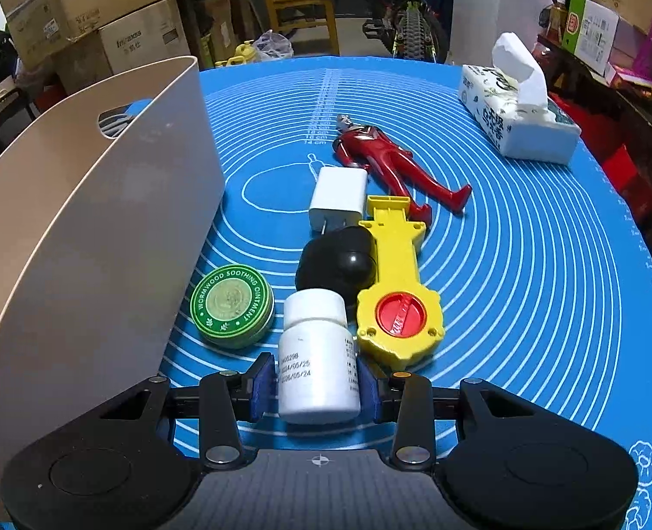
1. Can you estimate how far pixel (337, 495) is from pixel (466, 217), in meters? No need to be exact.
around 0.23 meters
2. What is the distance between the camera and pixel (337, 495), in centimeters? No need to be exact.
around 4 centimeters
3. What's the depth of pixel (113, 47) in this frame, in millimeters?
around 603 millimeters
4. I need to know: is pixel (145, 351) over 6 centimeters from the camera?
yes
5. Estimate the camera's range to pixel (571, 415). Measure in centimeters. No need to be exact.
around 14 centimeters
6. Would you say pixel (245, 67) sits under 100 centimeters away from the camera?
yes
